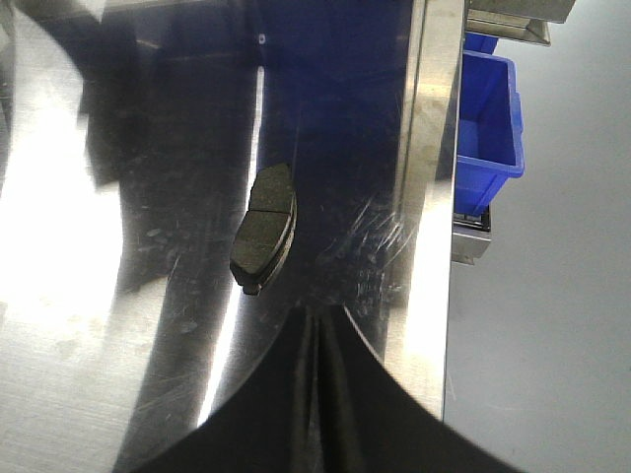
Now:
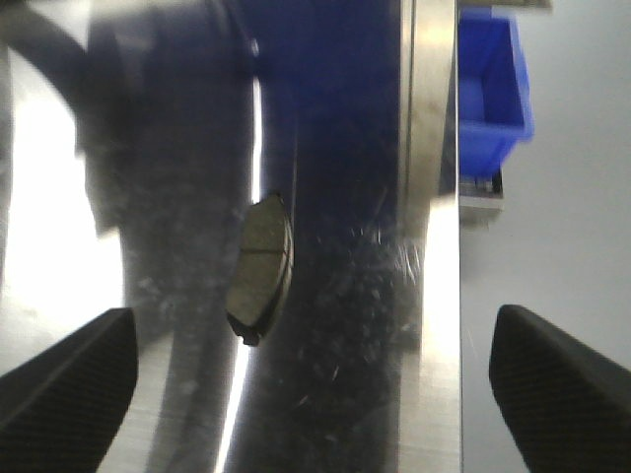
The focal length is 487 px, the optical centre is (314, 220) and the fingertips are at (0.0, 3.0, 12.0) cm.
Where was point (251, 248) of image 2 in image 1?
[259, 207]
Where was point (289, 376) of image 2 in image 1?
[284, 323]
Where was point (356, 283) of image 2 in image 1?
[354, 248]
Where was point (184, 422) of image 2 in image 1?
[180, 357]
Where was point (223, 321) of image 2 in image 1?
[226, 271]
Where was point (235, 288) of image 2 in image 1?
[241, 240]
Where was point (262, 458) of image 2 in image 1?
[253, 390]
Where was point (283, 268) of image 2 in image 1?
[287, 228]
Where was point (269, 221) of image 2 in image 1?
[278, 185]
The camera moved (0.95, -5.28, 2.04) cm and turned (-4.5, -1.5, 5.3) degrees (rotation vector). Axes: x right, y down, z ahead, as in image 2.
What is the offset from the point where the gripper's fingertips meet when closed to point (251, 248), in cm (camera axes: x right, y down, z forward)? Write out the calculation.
Same point in image 1: (259, 207)
Lens distortion: small
Corrected for the turn = (259, 207) rotated by (4.5, 1.5, -5.3) degrees = (269, 173)
Disparity in y = 173 − 248 = -75 px
Pixels from centre = 173 − 220 = -47 px
Depth = (focal length × move down − pixels from centre × move ahead) / disparity = (487 × (-5.28) − (-47) × 2.04) / (-75) = (-2571.36 − (-95.88)) / (-75) = -2475.48 / (-75) = 33.0 cm
Right of the camera = (x − centre x) × depth / focal length = (251 − 314) × 33.0 / 487 = -4.3 cm
Down from the camera = (y − centre y) × depth / focal length = (248 − 220) × 33.0 / 487 = 1.9 cm
Offset = (right, down, depth) − fingertips = (-4.3, 1.9, 33.0) − (0.0, 3.0, 12.0) = (-4.3, -1.1, 21.0) cm
Would the fingertips close on that exact spot? no
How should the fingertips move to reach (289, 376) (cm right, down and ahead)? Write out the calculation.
Same point in image 1: (284, 323)
Lens distortion: small
Corrected for the turn = (284, 323) rotated by (4.5, 1.5, -5.3) degrees = (305, 285)
Disparity in y = 285 − 376 = -91 px
Pixels from centre = 285 − 220 = 65 px
Depth = (focal length × move down − pixels from centre × move ahead) / disparity = (487 × (-5.28) − 65 × 2.04) / (-91) = (-2571.36 − 132.6) / (-91) = -2703.96 / (-91) = 29.7 cm
Right of the camera = (x − centre x) × depth / focal length = (289 − 314) × 29.7 / 487 = -1.5 cm
Down from the camera = (y − centre y) × depth / focal length = (376 − 220) × 29.7 / 487 = 9.5 cm
Offset = (right, down, depth) − fingertips = (-1.5, 9.5, 29.7) − (0.0, 3.0, 12.0) = (-1.5, 6.5, 17.7) cm
Would the fingertips close on that exact spot? no
